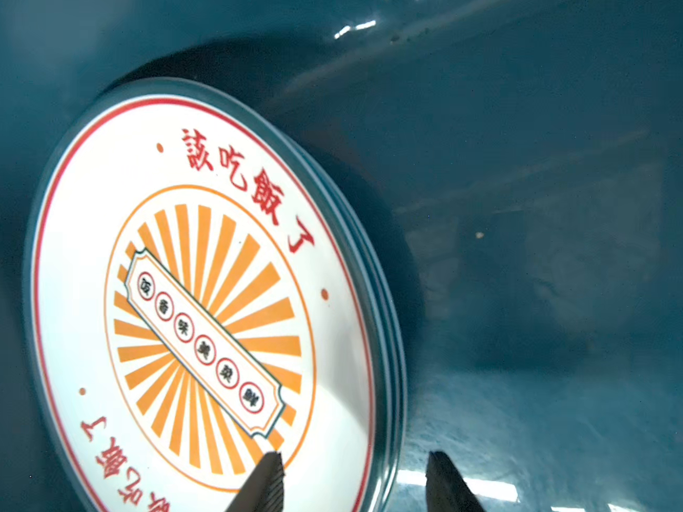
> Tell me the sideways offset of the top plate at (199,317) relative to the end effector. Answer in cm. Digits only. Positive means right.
-5.7
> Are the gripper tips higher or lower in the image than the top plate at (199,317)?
lower
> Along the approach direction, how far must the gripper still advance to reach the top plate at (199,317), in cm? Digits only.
5.1
